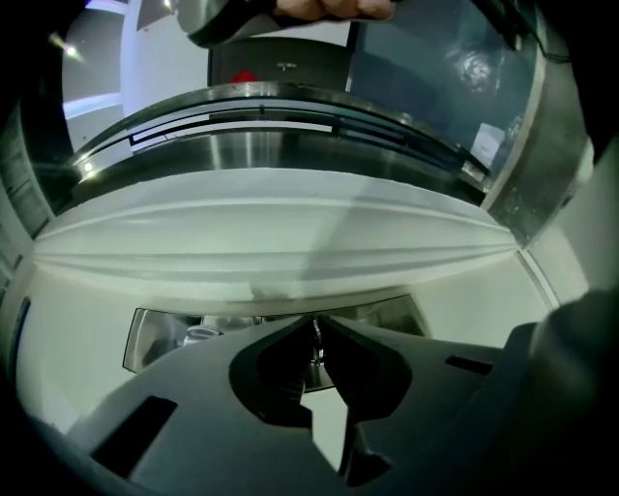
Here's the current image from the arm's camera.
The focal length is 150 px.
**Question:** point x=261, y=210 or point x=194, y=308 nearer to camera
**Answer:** Point x=194, y=308

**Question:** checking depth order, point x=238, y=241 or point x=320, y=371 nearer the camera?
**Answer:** Point x=320, y=371

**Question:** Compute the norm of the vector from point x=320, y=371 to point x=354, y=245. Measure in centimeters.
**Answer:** 11.7 centimetres

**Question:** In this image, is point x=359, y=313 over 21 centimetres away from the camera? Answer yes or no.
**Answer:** No

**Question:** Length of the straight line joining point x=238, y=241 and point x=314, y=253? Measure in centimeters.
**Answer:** 7.5 centimetres

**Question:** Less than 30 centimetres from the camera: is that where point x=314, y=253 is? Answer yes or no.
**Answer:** Yes

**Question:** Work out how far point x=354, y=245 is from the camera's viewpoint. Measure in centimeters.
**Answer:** 14.8 centimetres

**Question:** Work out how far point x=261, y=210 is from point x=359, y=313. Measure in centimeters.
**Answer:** 14.3 centimetres

